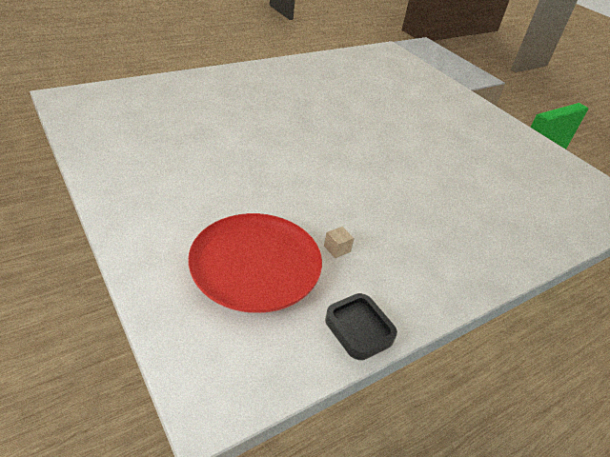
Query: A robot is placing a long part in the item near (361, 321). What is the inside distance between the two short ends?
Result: 0.06 meters.
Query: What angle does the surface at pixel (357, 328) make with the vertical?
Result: 90°.
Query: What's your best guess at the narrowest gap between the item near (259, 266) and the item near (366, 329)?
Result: 0.03 meters.
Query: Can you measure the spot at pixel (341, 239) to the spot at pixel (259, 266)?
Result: 0.12 meters.
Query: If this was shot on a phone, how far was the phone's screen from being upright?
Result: 42°.
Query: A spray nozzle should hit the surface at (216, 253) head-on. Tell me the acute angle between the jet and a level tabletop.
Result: 90°.
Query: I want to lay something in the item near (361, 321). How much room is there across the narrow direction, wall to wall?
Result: 0.05 meters.
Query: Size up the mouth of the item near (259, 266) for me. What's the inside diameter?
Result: 0.18 meters.
